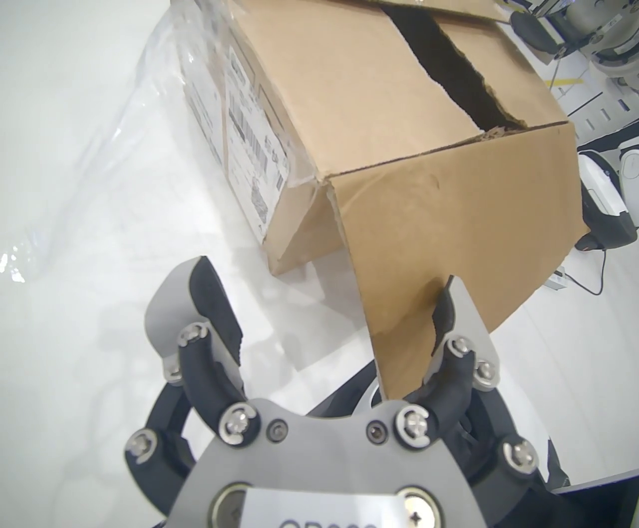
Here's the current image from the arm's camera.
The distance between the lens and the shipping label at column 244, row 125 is 5.5in.
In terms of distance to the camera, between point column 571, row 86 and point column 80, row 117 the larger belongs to point column 571, row 86.
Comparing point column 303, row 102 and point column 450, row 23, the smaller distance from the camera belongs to point column 303, row 102.
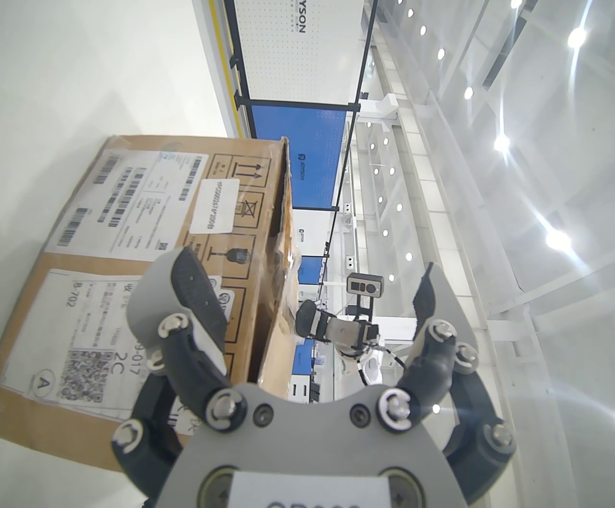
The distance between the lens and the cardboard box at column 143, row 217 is 6.0in.
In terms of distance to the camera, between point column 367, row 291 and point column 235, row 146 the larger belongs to point column 367, row 291.
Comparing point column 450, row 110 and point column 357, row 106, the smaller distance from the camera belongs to point column 357, row 106.
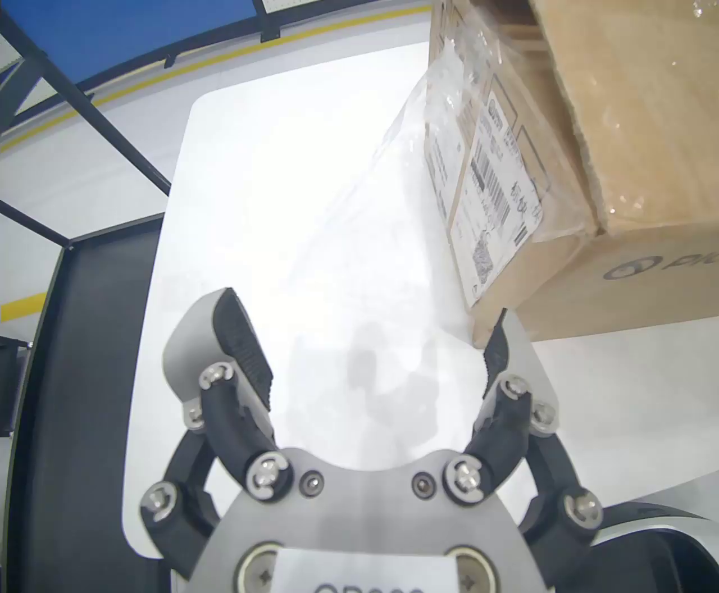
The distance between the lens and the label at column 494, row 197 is 5.5in.
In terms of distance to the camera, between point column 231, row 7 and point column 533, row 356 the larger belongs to point column 231, row 7.
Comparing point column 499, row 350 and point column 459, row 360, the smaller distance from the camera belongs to point column 499, row 350.
